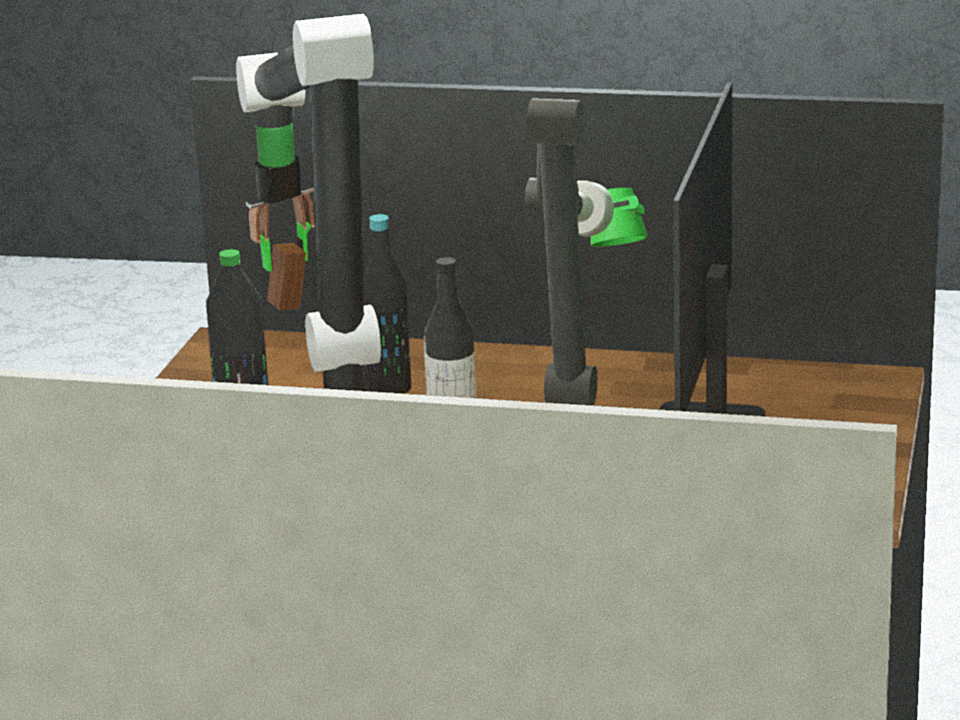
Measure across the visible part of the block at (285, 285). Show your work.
Physical size ~ 11.7 cm
Edge pixels: (283, 309), (290, 243)
Size in pixels = sqrt((290 - 283)**2 + (309 - 243)**2) = 66 px
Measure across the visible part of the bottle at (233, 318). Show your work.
Physical size ~ 8.5 cm
Edge pixels: (207, 321), (262, 316)
Size in pixels = sqrt((262 - 207)**2 + (321 - 316)**2) = 55 px
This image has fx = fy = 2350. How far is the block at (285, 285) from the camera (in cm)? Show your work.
Distance from the camera = focal length * physical size / size in pixels = 2350 * 11.7 / 66 = 416.6 cm
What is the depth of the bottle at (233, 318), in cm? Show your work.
Distance from the camera = focal length * physical size / size in pixels = 2350 * 8.5 / 55 = 363.2 cm
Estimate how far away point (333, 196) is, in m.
3.462
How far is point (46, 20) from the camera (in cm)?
689.9
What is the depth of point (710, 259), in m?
3.612
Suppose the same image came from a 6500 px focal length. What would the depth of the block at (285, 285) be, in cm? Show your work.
Distance from the camera = focal length * physical size / size in pixels = 6500 * 11.7 / 66 = 1152.3 cm
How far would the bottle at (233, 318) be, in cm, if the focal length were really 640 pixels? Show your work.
Distance from the camera = focal length * physical size / size in pixels = 640 * 8.5 / 55 = 98.9 cm
